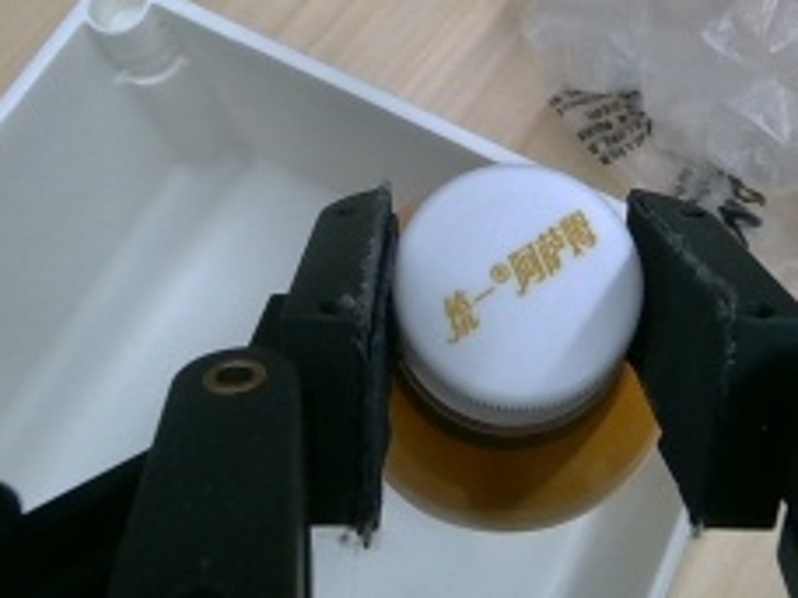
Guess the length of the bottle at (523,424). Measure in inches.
1.9 inches.
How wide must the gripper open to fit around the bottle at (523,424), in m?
0.026 metres or so.
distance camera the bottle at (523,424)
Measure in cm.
Depth: 9.3 centimetres.
